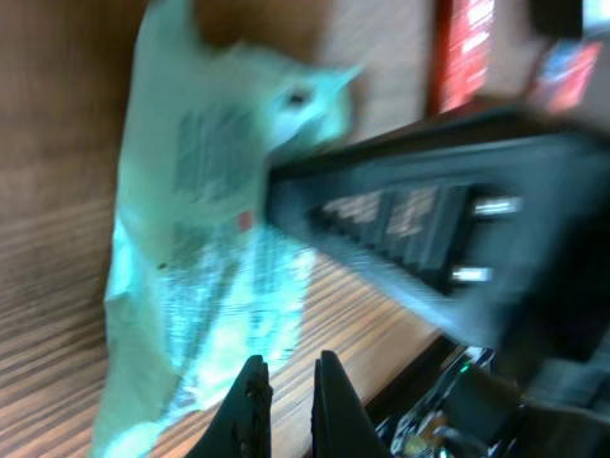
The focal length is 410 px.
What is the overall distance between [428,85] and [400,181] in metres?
0.111

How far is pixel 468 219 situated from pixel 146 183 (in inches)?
3.30

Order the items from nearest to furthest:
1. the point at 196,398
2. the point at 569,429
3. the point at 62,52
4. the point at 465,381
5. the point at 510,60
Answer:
the point at 62,52 → the point at 196,398 → the point at 510,60 → the point at 569,429 → the point at 465,381

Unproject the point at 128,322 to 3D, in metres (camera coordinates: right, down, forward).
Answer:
(-0.048, 0.025, 0.111)

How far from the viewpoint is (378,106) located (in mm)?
178

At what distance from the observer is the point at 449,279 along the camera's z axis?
0.391 ft

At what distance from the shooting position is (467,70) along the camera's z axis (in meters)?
0.199

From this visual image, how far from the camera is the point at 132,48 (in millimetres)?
98

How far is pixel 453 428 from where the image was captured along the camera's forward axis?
39.7 centimetres

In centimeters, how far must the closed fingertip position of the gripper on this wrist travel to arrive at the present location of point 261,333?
2.9

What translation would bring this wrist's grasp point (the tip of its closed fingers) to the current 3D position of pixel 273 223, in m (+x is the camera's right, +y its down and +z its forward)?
(-0.006, -0.036, 0.028)

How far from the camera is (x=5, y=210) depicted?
3.66 inches

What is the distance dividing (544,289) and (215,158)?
3.69 inches

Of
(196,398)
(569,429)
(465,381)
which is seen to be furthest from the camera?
(465,381)

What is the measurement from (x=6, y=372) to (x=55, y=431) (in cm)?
3.4

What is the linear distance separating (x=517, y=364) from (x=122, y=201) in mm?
115

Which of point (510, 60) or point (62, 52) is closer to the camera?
point (62, 52)

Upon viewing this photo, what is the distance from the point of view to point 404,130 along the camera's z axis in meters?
0.124

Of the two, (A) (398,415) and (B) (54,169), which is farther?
(A) (398,415)

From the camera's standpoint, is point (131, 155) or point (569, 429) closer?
point (131, 155)

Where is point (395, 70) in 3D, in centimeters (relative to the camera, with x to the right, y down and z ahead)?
(3.9, -6.8, 17.7)

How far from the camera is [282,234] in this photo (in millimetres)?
123

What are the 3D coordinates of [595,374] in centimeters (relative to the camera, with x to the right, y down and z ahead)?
(7.1, 3.6, 10.2)

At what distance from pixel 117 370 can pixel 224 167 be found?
0.064 metres

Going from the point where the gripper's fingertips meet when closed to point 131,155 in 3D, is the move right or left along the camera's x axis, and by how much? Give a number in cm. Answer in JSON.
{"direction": "left", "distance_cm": 3.8}

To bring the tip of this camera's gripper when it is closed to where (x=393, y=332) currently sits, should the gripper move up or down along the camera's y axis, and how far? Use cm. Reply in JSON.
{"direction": "down", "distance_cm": 4.7}

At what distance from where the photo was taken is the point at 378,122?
0.183m
